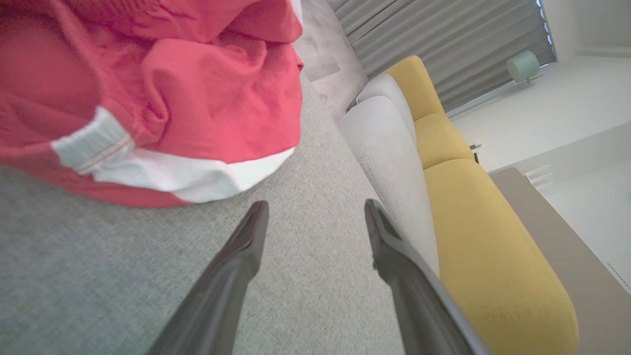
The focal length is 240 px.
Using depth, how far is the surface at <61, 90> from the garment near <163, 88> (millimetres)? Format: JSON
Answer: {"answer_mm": 41}
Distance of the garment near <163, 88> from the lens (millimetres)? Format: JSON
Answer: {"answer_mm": 99}
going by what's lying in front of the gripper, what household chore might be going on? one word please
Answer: laundry
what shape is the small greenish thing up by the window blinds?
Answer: roughly a cylinder
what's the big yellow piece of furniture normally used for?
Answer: sitting or lounging on
